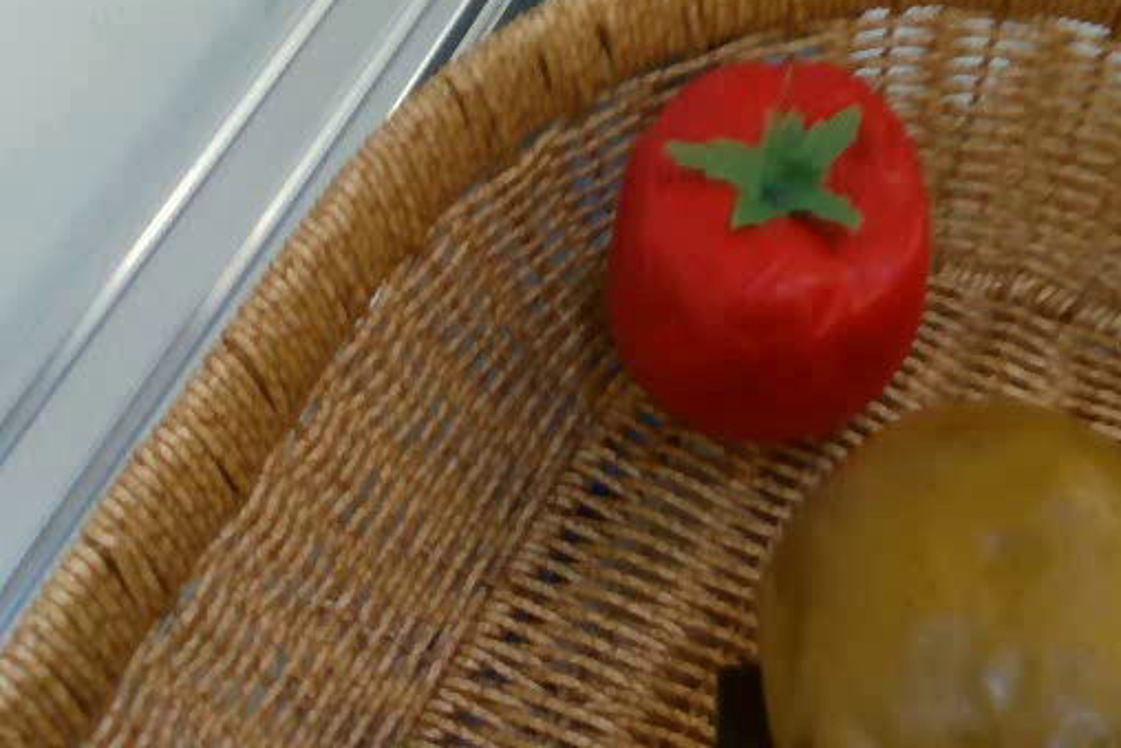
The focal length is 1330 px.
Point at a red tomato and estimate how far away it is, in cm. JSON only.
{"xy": [762, 261], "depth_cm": 25.6}
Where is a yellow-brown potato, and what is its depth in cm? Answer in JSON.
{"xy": [994, 658], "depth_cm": 14.1}
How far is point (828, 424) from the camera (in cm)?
28.4
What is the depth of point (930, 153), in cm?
31.9
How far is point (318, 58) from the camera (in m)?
0.39
